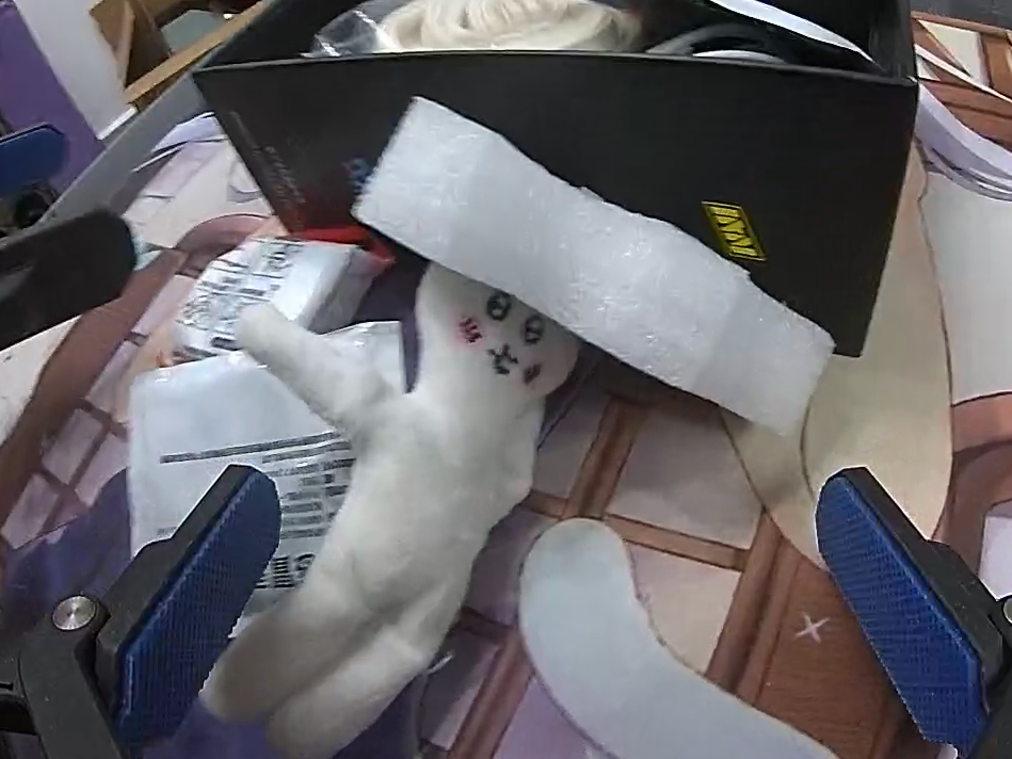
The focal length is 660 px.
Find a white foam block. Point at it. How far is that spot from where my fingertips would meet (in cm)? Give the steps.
Where the fingertips would meet: pixel (555, 474), depth ~ 12.9 cm
White foam block: pixel (595, 269), depth ~ 10.8 cm
Forward = object depth - fingertip depth = 10.8 - 12.9 = -2.1 cm
Right of the fingertips ~ 0.6 cm
Down from the fingertips ~ -4.1 cm
Straight-line distance = sqrt(forward**2 + right**2 + down**2) = sqrt((-2.1)**2 + 0.6**2 + (-4.1)**2) = 4.6 cm
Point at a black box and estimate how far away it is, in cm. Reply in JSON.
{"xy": [571, 86], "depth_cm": 11.6}
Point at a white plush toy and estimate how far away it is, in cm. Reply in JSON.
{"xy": [412, 481], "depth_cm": 10.8}
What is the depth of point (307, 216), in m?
0.189
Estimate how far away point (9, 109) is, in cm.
86.0
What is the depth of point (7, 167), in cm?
15.4
